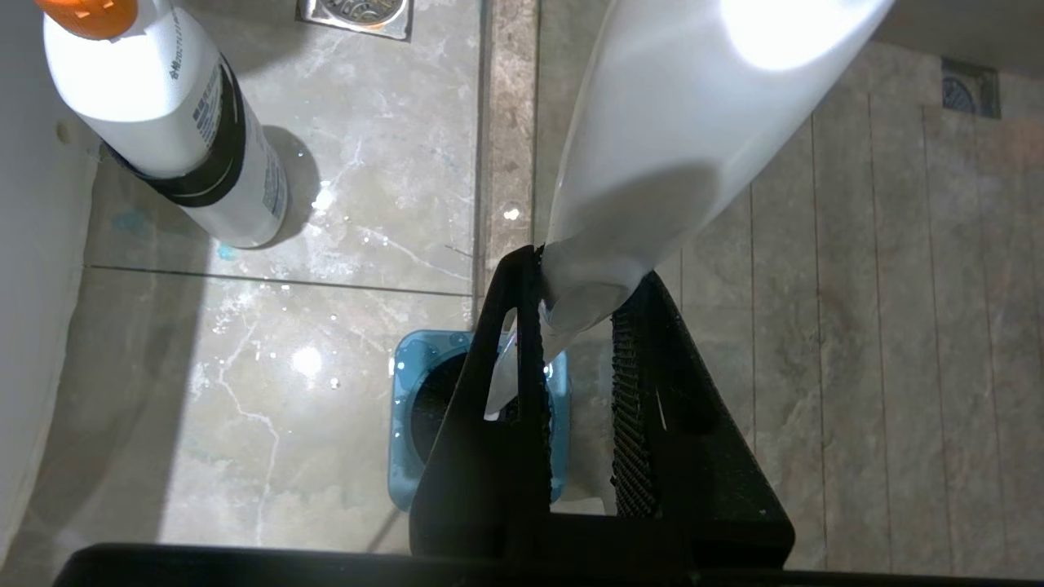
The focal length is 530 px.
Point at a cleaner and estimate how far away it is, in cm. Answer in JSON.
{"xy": [143, 76], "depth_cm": 22.0}
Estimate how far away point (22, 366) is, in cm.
36.3
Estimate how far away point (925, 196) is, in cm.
61.9
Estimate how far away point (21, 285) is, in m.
0.36
